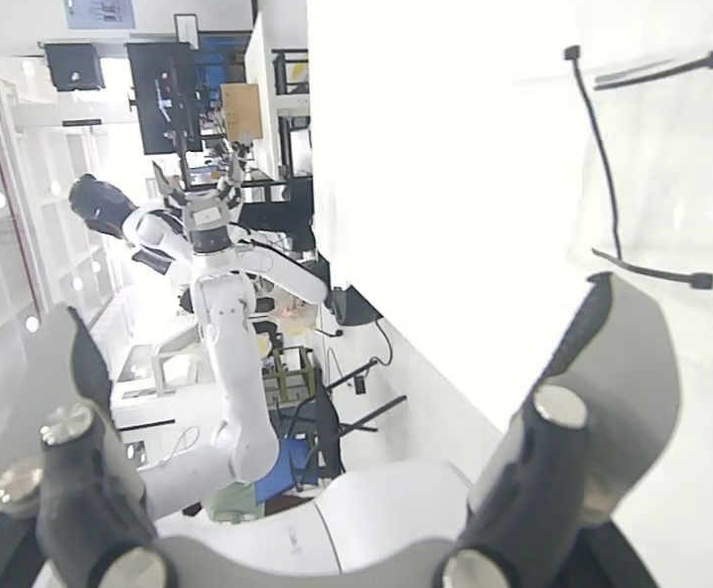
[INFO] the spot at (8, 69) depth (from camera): 162.5in
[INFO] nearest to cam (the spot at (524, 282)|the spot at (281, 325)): the spot at (524, 282)
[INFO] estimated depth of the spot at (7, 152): 163.3in
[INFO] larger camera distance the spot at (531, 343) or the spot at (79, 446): the spot at (531, 343)
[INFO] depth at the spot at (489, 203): 12.1in
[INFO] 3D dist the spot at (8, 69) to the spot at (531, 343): 226.5in
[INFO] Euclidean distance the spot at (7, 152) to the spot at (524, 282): 215.6in
